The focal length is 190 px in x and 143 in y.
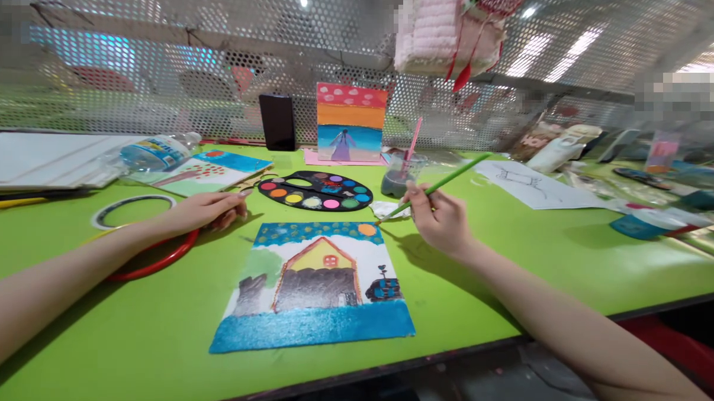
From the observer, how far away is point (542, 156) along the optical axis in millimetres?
615

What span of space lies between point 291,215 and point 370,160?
0.32 meters

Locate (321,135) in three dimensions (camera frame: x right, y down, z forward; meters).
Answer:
(-0.091, -0.216, 0.466)

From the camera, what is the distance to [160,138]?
13.61 inches

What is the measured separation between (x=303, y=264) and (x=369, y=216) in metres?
0.15

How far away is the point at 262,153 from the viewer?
472 millimetres

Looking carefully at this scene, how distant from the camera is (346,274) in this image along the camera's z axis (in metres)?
0.22

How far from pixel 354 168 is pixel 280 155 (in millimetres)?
204

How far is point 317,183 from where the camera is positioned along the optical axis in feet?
1.27

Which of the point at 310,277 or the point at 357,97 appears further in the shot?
the point at 357,97

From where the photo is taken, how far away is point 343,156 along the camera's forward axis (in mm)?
497

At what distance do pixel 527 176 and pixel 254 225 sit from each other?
729 millimetres

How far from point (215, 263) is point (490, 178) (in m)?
0.65

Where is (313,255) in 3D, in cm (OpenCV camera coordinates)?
(-5.7, 9.5, 23.8)

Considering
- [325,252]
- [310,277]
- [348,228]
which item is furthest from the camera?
[348,228]

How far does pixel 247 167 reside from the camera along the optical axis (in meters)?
0.39

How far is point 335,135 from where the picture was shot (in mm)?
476

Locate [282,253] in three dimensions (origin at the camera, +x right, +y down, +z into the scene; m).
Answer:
(-0.096, 0.090, 0.234)

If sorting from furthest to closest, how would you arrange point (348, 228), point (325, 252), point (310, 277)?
point (348, 228) → point (325, 252) → point (310, 277)

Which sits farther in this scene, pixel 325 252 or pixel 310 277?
pixel 325 252

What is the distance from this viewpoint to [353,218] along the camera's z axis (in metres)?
0.31

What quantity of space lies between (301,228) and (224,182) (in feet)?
0.66
